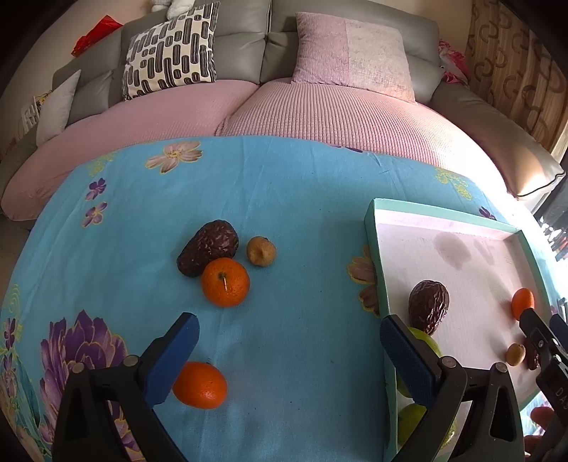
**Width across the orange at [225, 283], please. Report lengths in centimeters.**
3.5 cm

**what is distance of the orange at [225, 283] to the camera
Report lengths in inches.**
5.5 in

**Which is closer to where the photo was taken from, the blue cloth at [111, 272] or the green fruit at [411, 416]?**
The green fruit

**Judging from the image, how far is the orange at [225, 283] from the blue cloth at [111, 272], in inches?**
5.2 in

